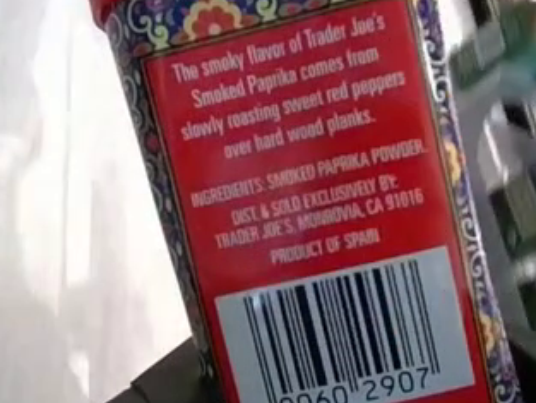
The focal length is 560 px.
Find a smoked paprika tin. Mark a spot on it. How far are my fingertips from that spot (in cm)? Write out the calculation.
Where the fingertips would meet: pixel (365, 340), depth: about 10.9 cm
Smoked paprika tin: pixel (317, 225), depth: about 7.2 cm
Ahead = object depth - fingertip depth = 7.2 - 10.9 = -3.7 cm
Right of the fingertips: about -1.0 cm
Down from the fingertips: about -2.1 cm
Total distance = sqrt(ahead^2 + right^2 + down^2) = sqrt((-3.7)^2 + (-1.0)^2 + (-2.1)^2) = 4.4 cm
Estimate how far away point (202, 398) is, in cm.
7.4
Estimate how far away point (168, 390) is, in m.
0.073
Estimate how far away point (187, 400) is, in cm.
7.0
